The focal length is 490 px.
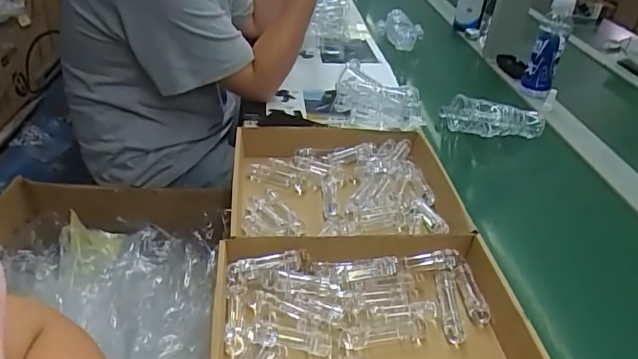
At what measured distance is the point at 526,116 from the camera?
94.8cm

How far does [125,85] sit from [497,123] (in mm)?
723

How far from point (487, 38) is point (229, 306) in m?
1.21

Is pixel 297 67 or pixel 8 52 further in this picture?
pixel 8 52

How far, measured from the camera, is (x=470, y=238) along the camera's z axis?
1.980 feet

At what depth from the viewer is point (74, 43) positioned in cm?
92.6

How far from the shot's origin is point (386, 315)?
20.67 inches

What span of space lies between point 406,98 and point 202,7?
0.38 metres

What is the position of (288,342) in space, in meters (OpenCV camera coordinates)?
(-0.030, 0.163, 0.485)

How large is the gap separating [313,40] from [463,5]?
1.884 ft

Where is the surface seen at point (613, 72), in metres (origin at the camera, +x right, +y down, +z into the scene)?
(0.925, -0.336, 1.491)

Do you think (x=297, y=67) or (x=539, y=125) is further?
(x=297, y=67)

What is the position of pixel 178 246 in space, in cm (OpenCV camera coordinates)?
(-25.6, 12.3, 89.7)

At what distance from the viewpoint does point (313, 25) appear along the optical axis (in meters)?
1.32

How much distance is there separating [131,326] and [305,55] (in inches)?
34.14

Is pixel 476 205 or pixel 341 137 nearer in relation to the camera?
pixel 341 137

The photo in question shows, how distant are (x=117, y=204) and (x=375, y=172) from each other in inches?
18.61

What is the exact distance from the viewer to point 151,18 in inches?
32.85

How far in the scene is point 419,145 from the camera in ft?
2.69

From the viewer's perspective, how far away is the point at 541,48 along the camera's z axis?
1.12 m

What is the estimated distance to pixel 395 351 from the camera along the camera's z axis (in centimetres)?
51.0

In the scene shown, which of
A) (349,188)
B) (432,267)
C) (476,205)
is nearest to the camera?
(432,267)

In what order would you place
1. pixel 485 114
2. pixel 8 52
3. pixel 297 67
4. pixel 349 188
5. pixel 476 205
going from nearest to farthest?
pixel 349 188
pixel 485 114
pixel 476 205
pixel 297 67
pixel 8 52
